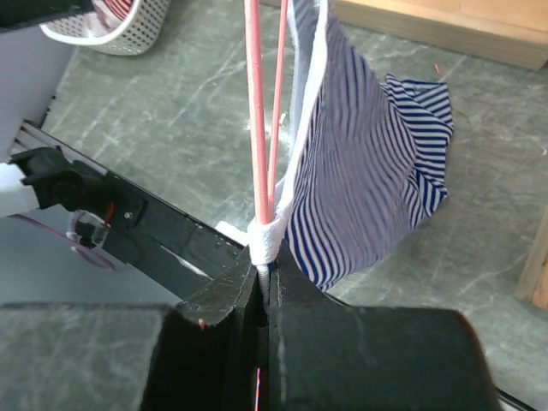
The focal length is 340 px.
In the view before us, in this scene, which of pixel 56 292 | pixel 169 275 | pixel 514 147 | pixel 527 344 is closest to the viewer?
pixel 527 344

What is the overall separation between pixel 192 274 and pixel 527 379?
45.9 cm

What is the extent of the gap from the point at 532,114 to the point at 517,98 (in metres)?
0.026

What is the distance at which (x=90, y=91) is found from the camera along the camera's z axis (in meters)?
0.671

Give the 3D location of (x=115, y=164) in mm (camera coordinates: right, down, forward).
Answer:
(-308, -72, 624)

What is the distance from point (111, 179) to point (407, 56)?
534mm

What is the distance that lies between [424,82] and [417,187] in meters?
0.151

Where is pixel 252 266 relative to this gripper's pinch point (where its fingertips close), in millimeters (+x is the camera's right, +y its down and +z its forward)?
(-4, 1, -43)

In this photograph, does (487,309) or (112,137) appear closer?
(487,309)

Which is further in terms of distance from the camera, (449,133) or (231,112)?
(231,112)

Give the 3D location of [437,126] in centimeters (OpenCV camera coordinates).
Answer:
(20.4, -10.1, 43.7)

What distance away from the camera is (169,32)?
24.49 inches

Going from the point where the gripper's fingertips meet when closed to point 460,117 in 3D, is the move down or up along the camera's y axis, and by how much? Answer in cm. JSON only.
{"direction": "up", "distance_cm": 13.1}

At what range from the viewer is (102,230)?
60.2 cm

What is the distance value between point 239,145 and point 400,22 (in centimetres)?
28.8

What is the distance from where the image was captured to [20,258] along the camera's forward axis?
67.0cm

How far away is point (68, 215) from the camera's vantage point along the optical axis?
644 millimetres

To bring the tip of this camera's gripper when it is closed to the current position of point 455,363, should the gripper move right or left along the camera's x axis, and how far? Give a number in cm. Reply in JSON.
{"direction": "right", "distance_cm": 2.1}

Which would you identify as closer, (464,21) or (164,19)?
(464,21)

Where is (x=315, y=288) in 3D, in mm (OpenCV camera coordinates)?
(9, 23, 90)

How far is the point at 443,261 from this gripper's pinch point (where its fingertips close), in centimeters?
35.1

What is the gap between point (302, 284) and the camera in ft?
0.302

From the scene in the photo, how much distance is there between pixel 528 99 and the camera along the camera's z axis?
0.416m

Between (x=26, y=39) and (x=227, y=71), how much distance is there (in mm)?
439

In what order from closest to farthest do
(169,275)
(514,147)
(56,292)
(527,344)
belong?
(527,344), (514,147), (169,275), (56,292)

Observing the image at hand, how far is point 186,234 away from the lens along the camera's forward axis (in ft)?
1.802

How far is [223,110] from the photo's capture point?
0.560m
